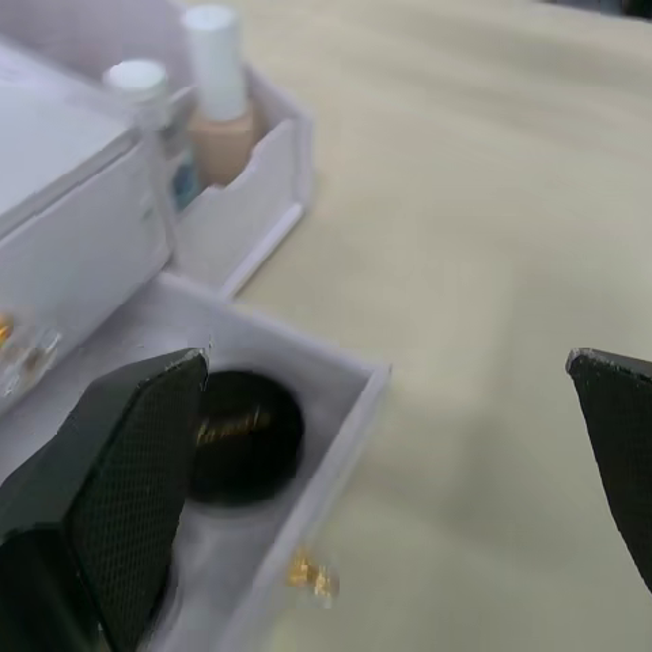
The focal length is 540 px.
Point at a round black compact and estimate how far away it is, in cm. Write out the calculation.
Position in the image: (260, 408)
Opposite edges: (242, 504), (253, 373)
Span in pixels = sqrt((253 - 242)**2 + (504 - 373)**2) = 131 px
Physical span ~ 4.8 cm
Depth = focal length * physical span / span in pixels = 540 * 4.8 / 131 = 19.8 cm
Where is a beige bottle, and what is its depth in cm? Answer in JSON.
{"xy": [223, 125], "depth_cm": 26.1}
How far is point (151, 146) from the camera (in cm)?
18.5
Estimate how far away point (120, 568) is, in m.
0.064
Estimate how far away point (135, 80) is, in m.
0.214
